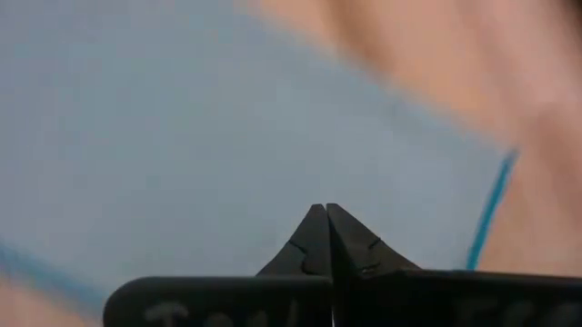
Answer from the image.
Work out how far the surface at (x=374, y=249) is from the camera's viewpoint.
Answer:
The surface at (x=374, y=249) sits about 70 millimeters away.
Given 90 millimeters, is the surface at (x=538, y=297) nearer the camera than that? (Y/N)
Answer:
Y
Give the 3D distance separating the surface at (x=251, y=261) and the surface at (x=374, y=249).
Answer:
~109 millimeters
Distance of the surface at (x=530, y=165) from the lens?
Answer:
About 214 millimeters.
